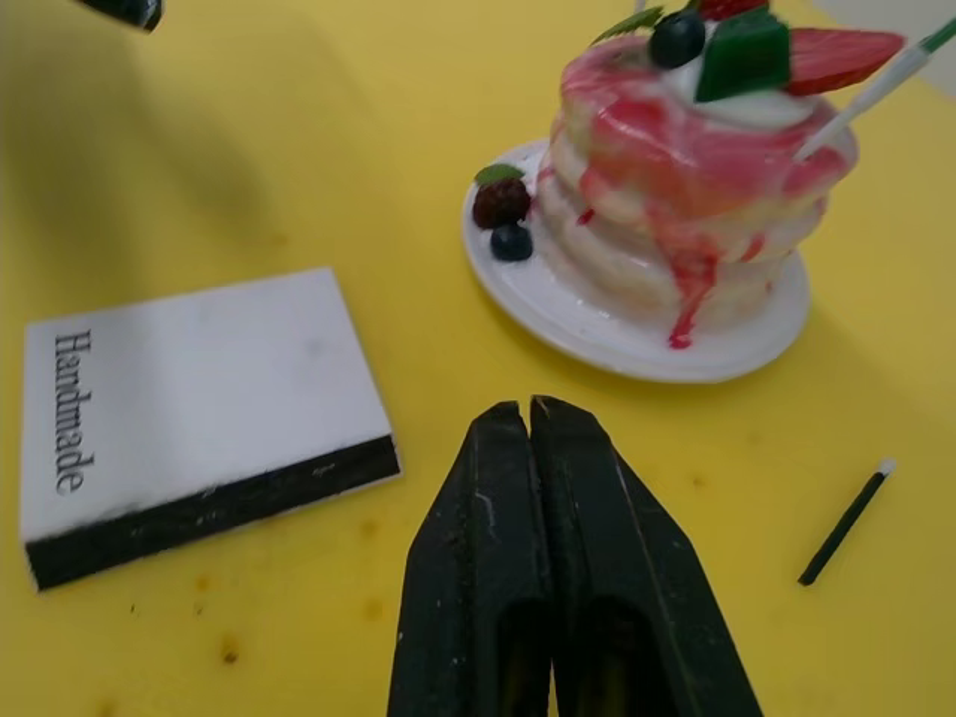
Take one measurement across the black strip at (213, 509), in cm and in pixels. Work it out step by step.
Actual span ≈ 1.0 cm
Edges: (208, 490), (220, 532)
Apparent span = √((220 - 208)² + (532 - 490)²) = 44 px
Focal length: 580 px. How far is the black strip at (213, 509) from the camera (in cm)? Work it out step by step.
Distance from the camera = focal length × actual span / apparent span = 580 × 1.0 / 44 = 13.2 cm
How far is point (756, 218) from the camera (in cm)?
14.5
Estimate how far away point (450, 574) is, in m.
0.062
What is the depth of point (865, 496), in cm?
16.0
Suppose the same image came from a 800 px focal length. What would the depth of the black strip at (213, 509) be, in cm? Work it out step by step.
Distance from the camera = focal length × actual span / apparent span = 800 × 1.0 / 44 = 18.2 cm
